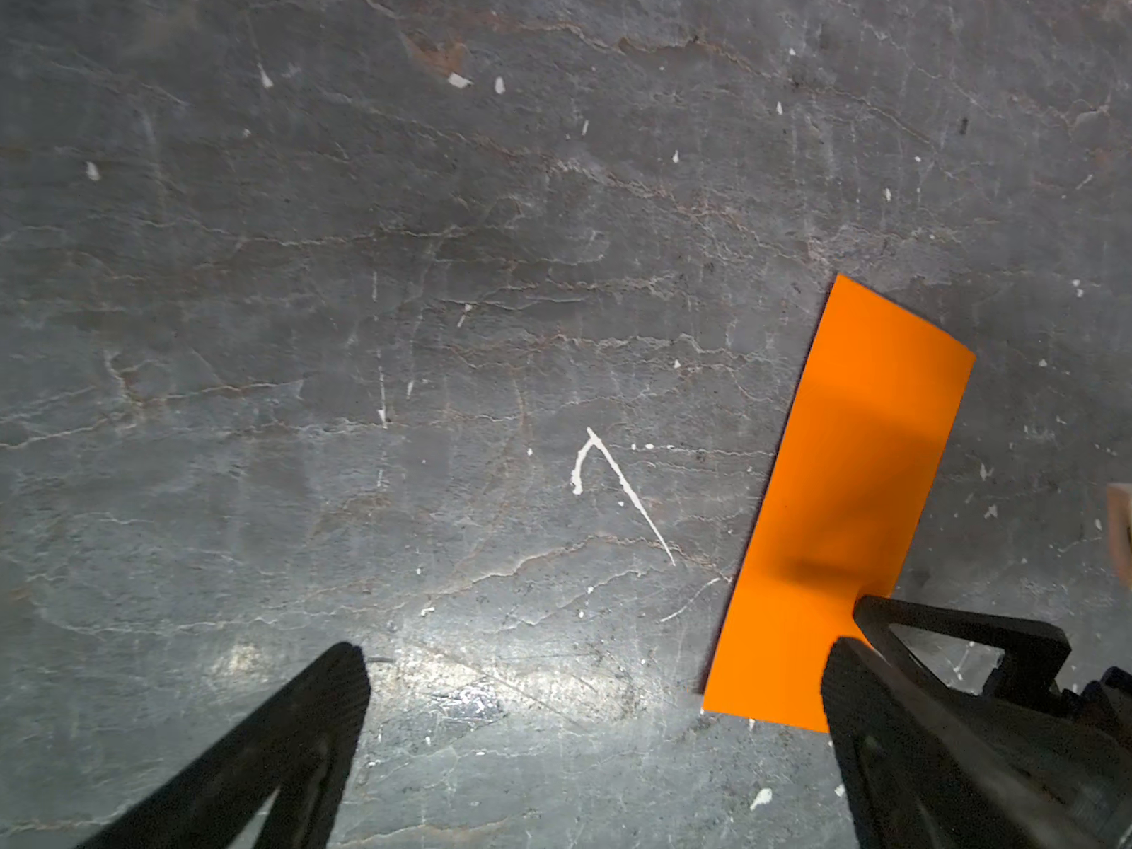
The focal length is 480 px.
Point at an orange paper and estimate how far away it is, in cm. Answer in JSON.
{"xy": [888, 369], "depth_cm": 24.2}
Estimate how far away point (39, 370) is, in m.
0.13
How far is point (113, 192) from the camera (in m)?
0.14
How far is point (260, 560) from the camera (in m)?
0.15
